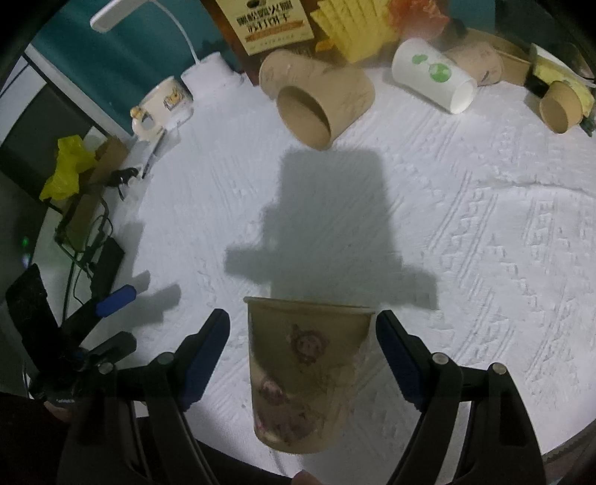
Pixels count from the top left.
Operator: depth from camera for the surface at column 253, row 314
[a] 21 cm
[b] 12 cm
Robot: b
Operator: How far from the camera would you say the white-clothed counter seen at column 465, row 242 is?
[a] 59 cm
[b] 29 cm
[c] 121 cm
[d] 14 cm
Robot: d
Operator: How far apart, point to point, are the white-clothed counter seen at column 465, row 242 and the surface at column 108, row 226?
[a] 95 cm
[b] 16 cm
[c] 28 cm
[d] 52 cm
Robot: d
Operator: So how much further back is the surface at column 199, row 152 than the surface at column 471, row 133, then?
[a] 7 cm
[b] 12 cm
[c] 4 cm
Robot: b
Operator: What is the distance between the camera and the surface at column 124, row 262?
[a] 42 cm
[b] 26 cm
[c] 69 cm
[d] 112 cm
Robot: b
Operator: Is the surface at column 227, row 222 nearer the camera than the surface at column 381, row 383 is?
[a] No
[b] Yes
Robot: a
